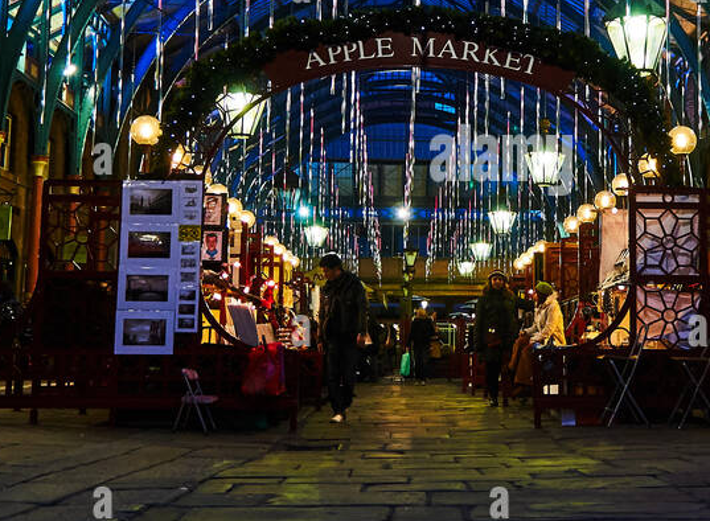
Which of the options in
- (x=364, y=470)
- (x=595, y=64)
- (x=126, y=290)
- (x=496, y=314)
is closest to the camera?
(x=364, y=470)

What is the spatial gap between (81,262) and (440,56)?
4107 mm

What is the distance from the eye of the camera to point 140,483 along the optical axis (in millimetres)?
5409

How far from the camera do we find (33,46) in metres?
25.4

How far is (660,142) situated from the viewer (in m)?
11.3

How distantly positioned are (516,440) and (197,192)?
10.8 ft

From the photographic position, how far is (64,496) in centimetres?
484

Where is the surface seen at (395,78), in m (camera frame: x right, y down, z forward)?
(1.58, -6.85, 42.73)

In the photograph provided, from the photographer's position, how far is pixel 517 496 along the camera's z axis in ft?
15.6

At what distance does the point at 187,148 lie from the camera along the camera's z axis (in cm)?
1157

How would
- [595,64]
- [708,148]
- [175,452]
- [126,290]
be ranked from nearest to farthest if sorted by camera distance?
1. [175,452]
2. [126,290]
3. [595,64]
4. [708,148]

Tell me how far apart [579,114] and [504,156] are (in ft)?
100

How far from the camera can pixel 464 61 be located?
38.5 ft

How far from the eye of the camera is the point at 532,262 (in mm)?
24626

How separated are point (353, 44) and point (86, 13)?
43.7 ft

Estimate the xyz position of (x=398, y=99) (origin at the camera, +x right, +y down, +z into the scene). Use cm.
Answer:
(177, -638, 4505)

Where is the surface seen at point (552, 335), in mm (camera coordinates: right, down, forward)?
(1982, 751, 11300)

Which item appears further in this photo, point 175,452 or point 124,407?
point 124,407

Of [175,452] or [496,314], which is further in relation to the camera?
[496,314]

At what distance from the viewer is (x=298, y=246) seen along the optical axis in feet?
129

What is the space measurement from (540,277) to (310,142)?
719 inches

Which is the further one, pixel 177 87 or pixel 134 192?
pixel 177 87

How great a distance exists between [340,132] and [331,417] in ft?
109
